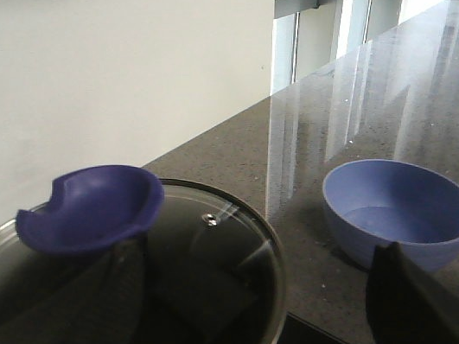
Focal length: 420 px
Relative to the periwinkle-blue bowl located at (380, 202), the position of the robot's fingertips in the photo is lower.
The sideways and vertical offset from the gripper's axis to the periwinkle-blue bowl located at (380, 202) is 5.6 in to the right and 6.0 in down.
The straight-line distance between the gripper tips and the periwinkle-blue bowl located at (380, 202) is 15.5 in.
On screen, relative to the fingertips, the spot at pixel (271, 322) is lower.
